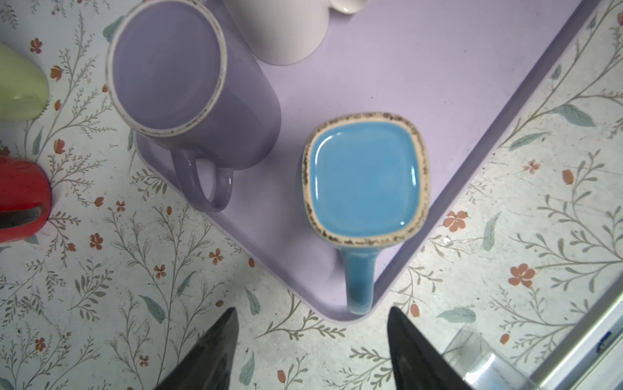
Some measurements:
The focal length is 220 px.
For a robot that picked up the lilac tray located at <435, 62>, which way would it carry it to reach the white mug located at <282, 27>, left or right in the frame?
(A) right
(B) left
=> (B) left
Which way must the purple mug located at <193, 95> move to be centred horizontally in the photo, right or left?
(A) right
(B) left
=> (A) right
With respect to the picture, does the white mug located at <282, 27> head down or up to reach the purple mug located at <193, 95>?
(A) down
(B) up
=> (A) down
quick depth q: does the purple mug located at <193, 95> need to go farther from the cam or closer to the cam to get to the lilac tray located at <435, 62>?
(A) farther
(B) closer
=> (A) farther
